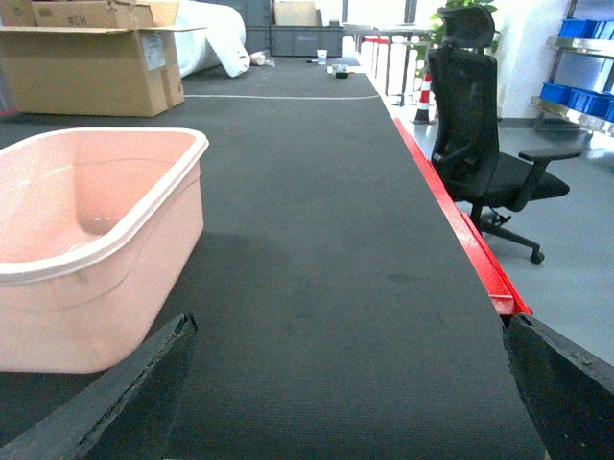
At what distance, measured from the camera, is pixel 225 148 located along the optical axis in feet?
3.096

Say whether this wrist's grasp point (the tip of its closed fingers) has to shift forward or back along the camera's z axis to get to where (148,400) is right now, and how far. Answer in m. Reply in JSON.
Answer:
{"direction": "back", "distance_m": 0.021}

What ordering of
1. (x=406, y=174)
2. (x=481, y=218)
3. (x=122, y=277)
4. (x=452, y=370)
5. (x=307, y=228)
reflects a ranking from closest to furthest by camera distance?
(x=122, y=277) → (x=452, y=370) → (x=307, y=228) → (x=406, y=174) → (x=481, y=218)

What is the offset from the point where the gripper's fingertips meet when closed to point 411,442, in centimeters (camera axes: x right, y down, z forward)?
(6.9, 14.1, 20.7)

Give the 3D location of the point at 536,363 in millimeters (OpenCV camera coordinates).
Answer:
(50, 28, 86)

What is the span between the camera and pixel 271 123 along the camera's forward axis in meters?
1.157

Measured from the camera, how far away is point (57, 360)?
1.075 feet

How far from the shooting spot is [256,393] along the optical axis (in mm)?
343

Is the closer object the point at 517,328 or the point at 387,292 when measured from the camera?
the point at 517,328

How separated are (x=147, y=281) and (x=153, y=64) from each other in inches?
41.56

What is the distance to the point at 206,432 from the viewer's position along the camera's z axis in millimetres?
316

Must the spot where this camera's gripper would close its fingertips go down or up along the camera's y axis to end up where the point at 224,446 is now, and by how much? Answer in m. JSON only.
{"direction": "down", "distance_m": 0.144}

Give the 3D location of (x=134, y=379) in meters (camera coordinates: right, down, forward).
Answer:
(-0.036, 0.028, 0.076)

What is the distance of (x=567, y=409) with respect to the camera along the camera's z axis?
0.256 feet

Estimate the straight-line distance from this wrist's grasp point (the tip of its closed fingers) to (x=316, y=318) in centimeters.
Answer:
32.5

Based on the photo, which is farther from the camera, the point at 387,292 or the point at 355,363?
the point at 387,292

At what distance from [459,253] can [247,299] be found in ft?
0.979

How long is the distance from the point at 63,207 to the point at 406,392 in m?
0.506

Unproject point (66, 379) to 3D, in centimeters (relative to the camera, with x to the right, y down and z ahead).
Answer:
(-22.5, 12.8, 34.9)

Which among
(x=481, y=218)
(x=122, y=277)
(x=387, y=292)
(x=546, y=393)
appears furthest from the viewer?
(x=481, y=218)

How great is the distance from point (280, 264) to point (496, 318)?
0.264m

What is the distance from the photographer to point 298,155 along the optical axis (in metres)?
0.898

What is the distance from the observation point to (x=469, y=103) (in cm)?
153.5

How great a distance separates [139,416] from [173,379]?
0.042 ft

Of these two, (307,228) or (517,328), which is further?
(307,228)

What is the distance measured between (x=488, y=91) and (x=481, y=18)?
0.835 ft

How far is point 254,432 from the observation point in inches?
12.44
